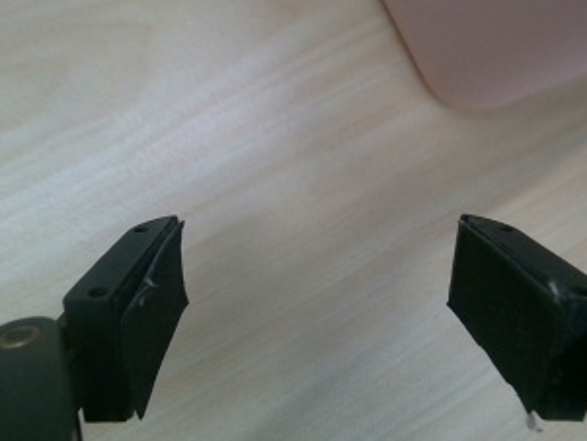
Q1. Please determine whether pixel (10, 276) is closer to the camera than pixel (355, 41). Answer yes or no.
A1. yes

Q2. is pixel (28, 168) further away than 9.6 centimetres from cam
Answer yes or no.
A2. yes

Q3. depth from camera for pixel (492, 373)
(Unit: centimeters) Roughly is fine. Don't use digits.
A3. seventeen centimetres

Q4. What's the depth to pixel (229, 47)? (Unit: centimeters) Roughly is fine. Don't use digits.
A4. fifteen centimetres

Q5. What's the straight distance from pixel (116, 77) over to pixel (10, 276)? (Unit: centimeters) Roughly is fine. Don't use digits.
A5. seven centimetres

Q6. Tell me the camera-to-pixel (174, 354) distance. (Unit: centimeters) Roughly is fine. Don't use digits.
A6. fourteen centimetres

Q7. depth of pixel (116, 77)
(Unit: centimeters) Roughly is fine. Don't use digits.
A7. fourteen centimetres

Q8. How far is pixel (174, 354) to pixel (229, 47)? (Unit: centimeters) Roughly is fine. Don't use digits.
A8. eleven centimetres

